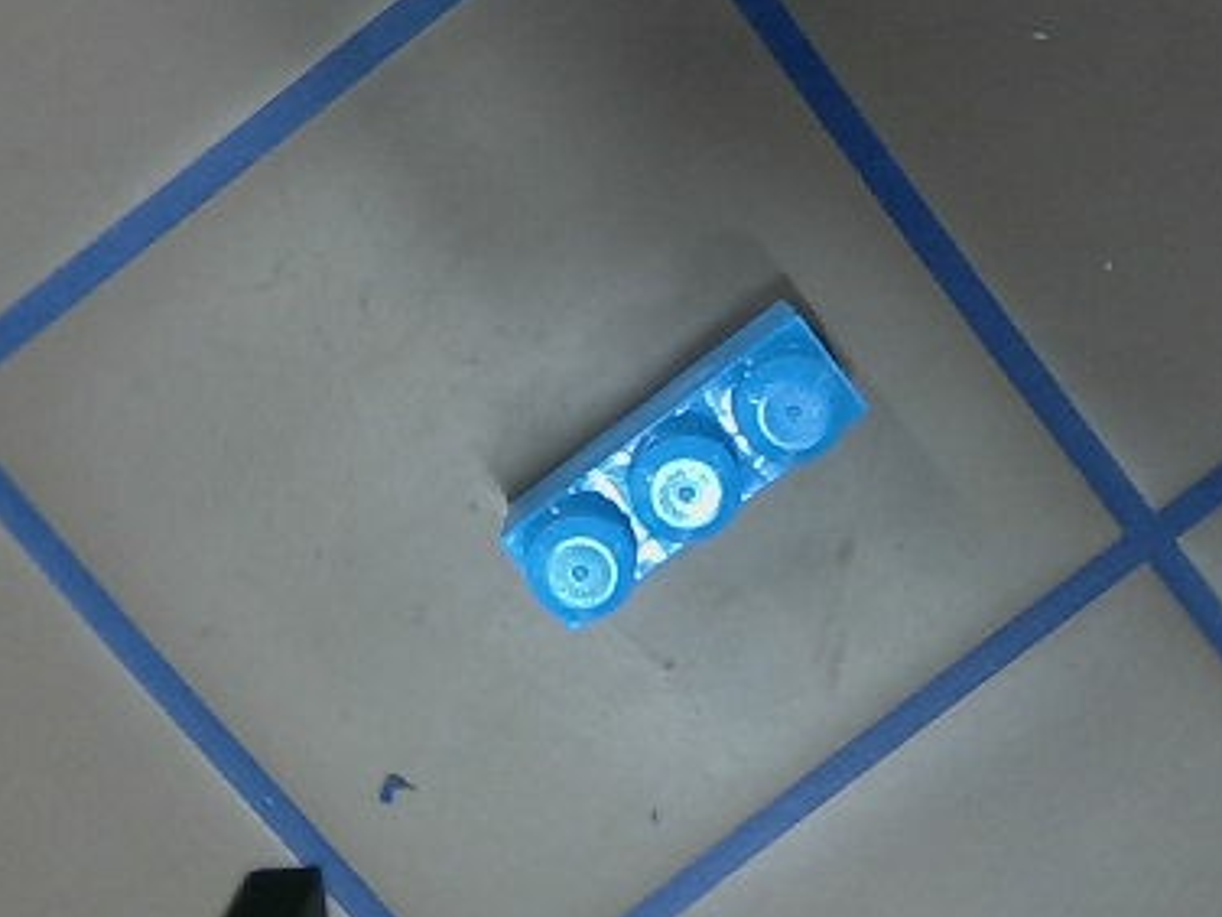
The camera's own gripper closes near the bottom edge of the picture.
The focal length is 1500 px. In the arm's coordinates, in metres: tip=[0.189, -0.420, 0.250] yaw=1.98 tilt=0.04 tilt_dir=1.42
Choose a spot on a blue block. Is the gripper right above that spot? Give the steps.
Blue block: pixel (768, 401)
Where the gripper would land: (698, 468)
Error right in the image: about 0.018 m
Error up in the image: about 0.017 m
Image right, in the arm's axes = (cos(yaw), sin(yaw)) = (cos(1.98), sin(1.98)) = (-0.398, 0.917)
Image up, in the arm's axes = (-sin(yaw), cos(yaw)) = (-0.917, -0.398)
Move = error right * image right + error up * image up = 0.018 * (-0.398, 0.917) + 0.017 * (-0.917, -0.398) = (-0.023, 0.010) m
New position = tip + move = (0.189, -0.420) + (-0.023, 0.010) = (0.166, -0.410) m
Length of the move = sqrt((-0.023)^2 + 0.010^2) = 0.025 m
Lined up (within 0.02 m)? 0.025 >= 0.02, so no
